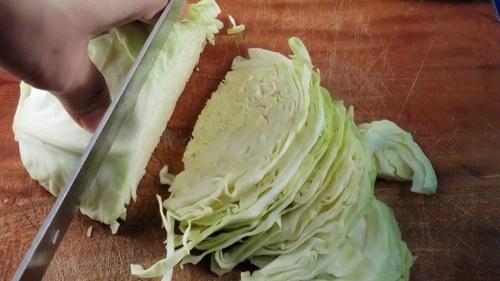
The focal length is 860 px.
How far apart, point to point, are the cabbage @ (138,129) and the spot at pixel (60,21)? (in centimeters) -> 11.5 centimeters
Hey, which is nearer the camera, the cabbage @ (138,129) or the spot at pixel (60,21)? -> the spot at pixel (60,21)
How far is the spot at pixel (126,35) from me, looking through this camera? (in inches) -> 20.8 inches
